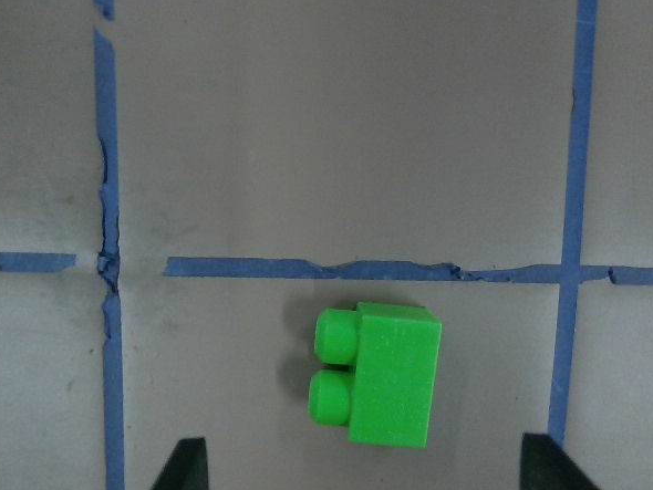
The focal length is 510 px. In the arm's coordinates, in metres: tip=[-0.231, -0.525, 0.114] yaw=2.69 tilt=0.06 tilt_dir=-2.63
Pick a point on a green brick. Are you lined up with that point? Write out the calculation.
Green brick: at (385, 344)
Where the gripper would land: (342, 368)
Error right in the image ≈ 0.020 m
Error up in the image ≈ 0.013 m
Image right, in the arm's axes = (cos(yaw), sin(yaw)) = (cos(2.69), sin(2.69)) = (-0.900, 0.436)
Image up, in the arm's axes = (-sin(yaw), cos(yaw)) = (-0.436, -0.900)
Move = error right · image right + error up · image up = 0.020 · (-0.900, 0.436) + 0.013 · (-0.436, -0.900) = (-0.024, -0.003) m
New position = tip + move = (-0.231, -0.525) + (-0.024, -0.003) = (-0.255, -0.528) m
Length of the move = √((-0.024)² + (-0.003)²) = 0.024 m
Lined up (within 0.02 m)? 0.024 ≥ 0.02, so no
